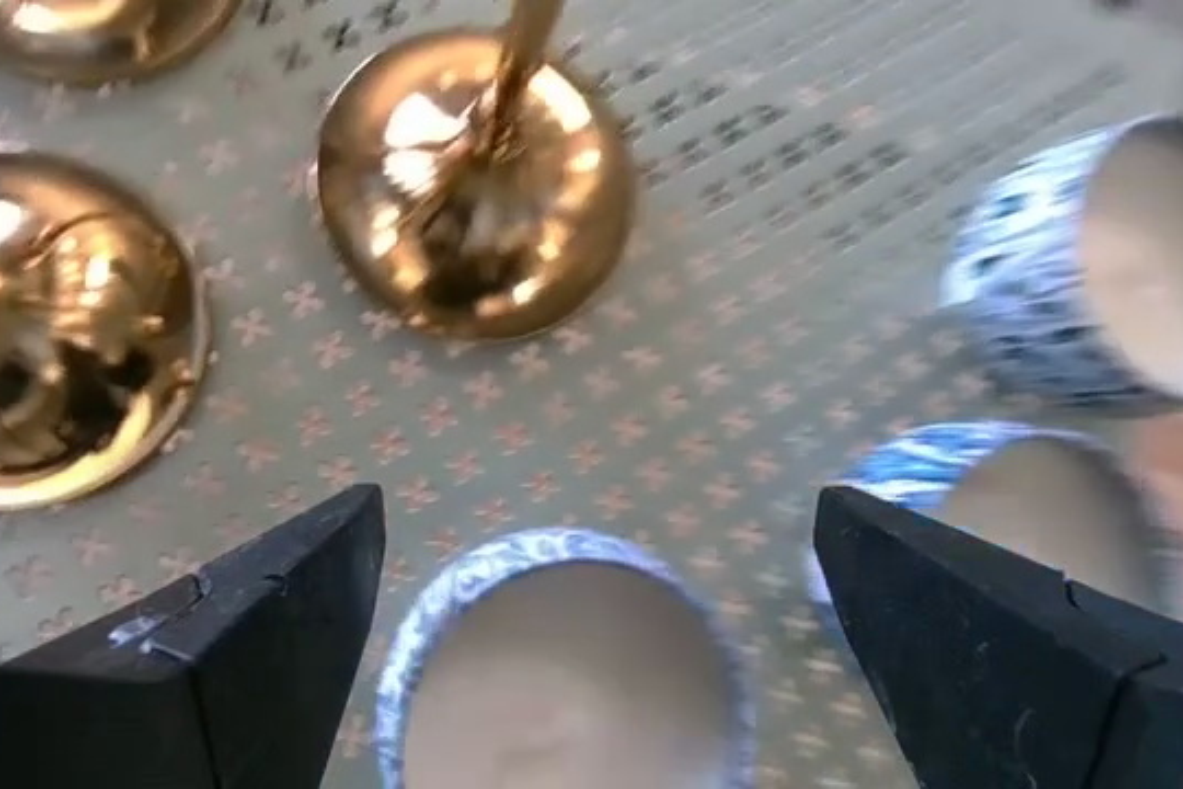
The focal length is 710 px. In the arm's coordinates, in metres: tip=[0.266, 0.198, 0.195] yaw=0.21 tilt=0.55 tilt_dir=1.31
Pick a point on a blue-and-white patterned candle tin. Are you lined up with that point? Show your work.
Blue-and-white patterned candle tin: pixel (1138, 239)
Where the gripper would land: (530, 518)
Error right in the picture ≈ 0.151 m
Error up in the picture ≈ 0.068 m
Picture right, in the arm's axes = (cos(yaw), sin(yaw)) = (cos(0.21), sin(0.21)) = (0.978, 0.208)
Picture up, in the arm's axes = (-sin(yaw), cos(yaw)) = (-0.208, 0.978)
Move = error right * picture right + error up * picture up = 0.151 * (0.978, 0.208) + 0.068 * (-0.208, 0.978) = (0.134, 0.098) m
Goal = tip + move = (0.266, 0.198) + (0.134, 0.098) = (0.400, 0.296) m
Length of the move = sqrt(0.134^2 + 0.098^2) = 0.166 m
Lined up (within 0.02 m)? 0.166 >= 0.02, so no
